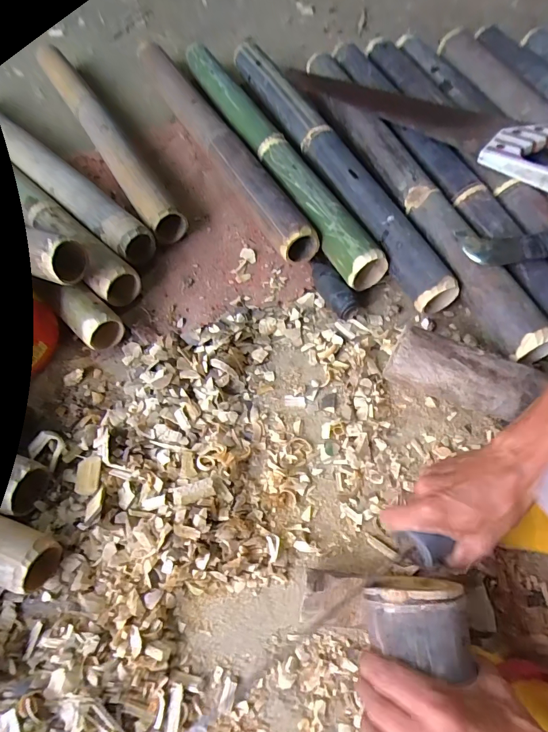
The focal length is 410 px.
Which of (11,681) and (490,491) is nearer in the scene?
(490,491)

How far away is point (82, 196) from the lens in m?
0.603

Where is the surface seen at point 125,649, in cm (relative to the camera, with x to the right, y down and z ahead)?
(-13.5, 25.7, 37.3)

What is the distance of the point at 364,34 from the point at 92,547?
1.094m

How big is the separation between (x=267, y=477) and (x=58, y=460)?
9.37 inches

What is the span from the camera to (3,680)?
1.207 feet

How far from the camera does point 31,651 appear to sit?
0.384 metres

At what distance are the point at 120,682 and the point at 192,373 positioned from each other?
31.1 centimetres

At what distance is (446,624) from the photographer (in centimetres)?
29.7

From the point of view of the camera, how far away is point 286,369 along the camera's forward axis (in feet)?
1.705

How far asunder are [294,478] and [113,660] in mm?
235

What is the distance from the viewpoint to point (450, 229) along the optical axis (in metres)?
0.521

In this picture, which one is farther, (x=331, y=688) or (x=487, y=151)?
(x=487, y=151)

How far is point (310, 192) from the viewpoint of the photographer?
570 mm

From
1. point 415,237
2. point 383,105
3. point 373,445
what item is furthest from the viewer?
point 383,105

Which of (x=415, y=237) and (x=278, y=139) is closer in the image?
(x=415, y=237)

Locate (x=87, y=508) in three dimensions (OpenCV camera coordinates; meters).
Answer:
(-0.199, 0.152, 0.439)

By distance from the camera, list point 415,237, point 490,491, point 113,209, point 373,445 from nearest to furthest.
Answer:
point 490,491
point 373,445
point 415,237
point 113,209

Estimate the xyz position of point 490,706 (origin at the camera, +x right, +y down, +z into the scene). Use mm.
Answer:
(141, 221, 267)

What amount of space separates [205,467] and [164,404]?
99 mm

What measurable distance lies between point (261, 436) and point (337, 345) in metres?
0.152

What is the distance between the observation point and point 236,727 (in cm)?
35.7

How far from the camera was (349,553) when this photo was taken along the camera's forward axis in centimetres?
41.8
